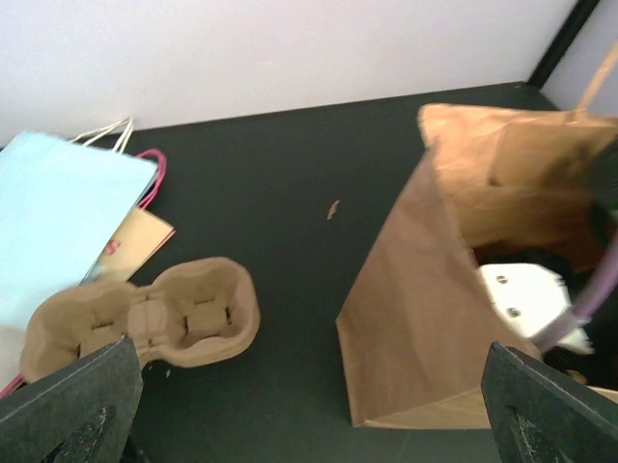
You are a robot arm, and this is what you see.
the point at (352, 343) z distance from camera: 38.6 centimetres
distance from camera to the point at (440, 373): 21.2 centimetres
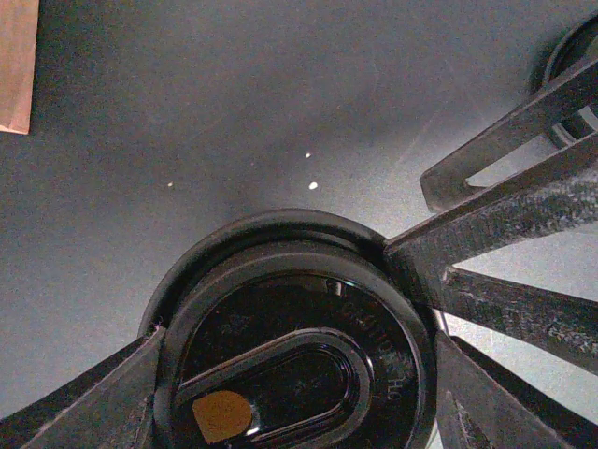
the point at (380, 203) z distance from camera: 21.3 centimetres
distance from camera to the point at (231, 103): 20.5 centimetres
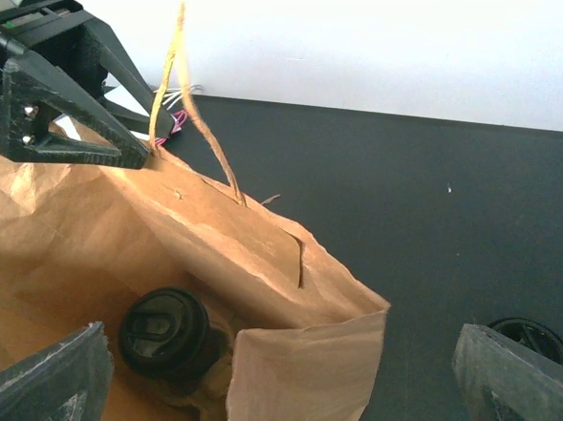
the point at (376, 48) z distance from camera: 60.8 centimetres
distance from camera to the point at (530, 179): 55.2 centimetres
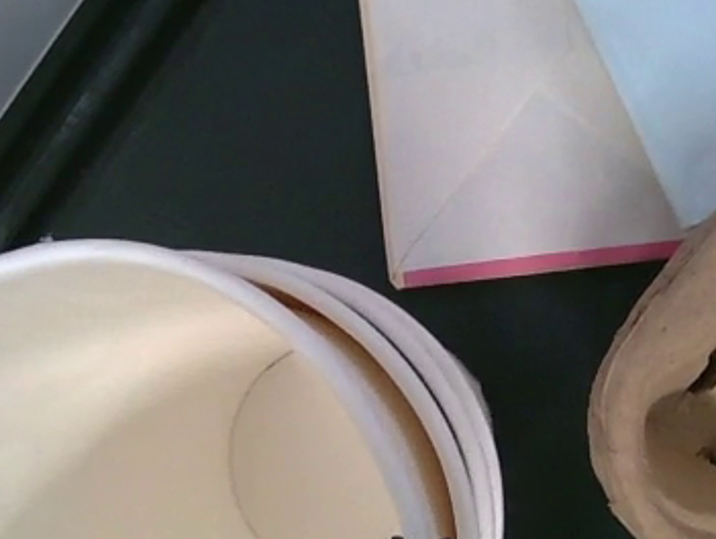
the point at (294, 456) z distance from camera: 18.1 centimetres
distance from camera to the point at (535, 129): 24.8 centimetres
